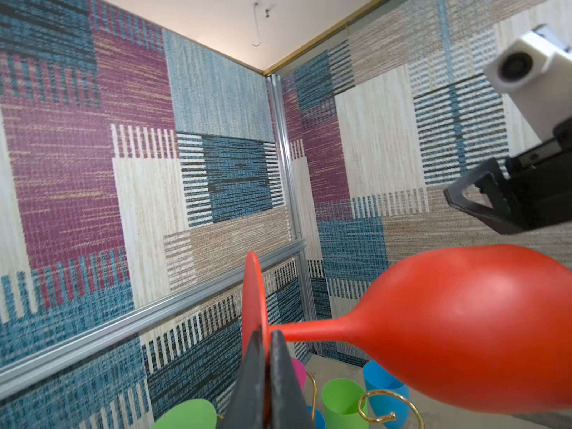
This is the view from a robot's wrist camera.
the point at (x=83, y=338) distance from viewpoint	35 cm
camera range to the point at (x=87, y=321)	39 cm
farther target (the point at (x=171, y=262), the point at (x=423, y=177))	The point at (x=423, y=177)
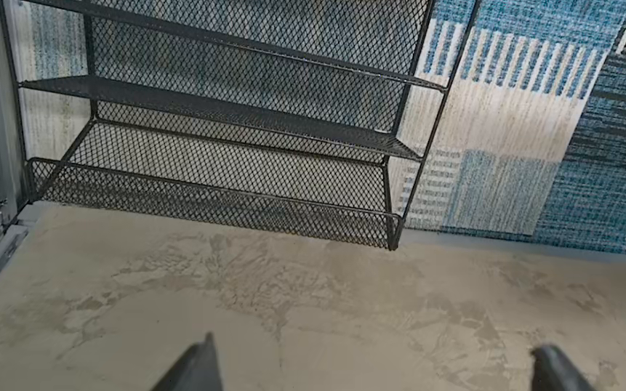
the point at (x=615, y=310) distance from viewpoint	57 cm
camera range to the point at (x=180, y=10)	49 cm
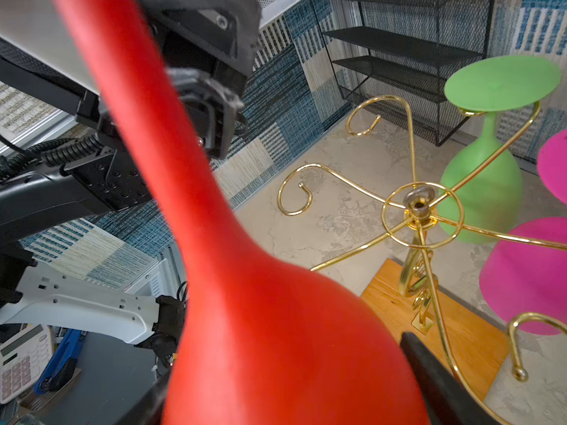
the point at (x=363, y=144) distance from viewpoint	69 cm
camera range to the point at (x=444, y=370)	6 cm
